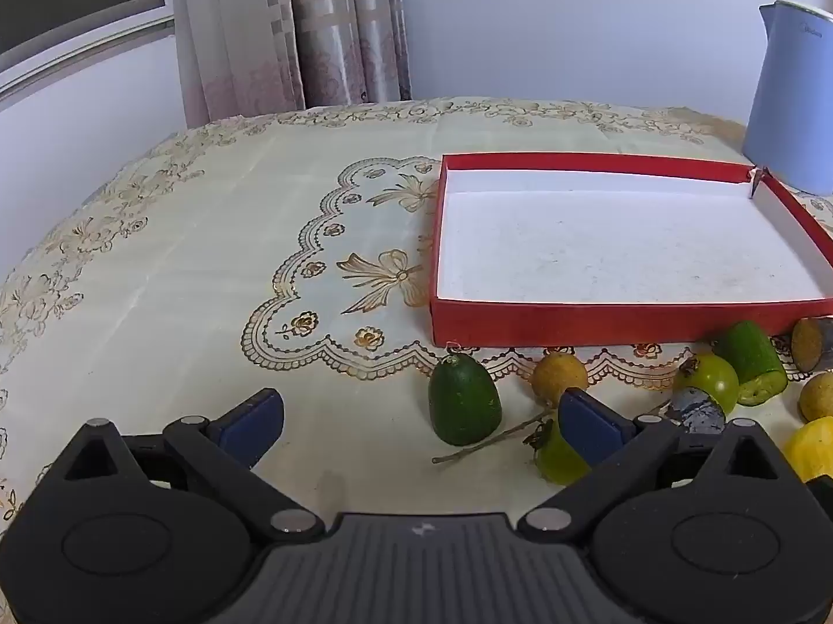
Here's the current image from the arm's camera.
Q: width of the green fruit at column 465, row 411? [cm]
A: 3.0
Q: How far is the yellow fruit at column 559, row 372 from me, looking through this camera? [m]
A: 0.192
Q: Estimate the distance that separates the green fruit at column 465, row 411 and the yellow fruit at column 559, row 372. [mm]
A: 48
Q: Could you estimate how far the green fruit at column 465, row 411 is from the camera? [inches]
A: 7.1
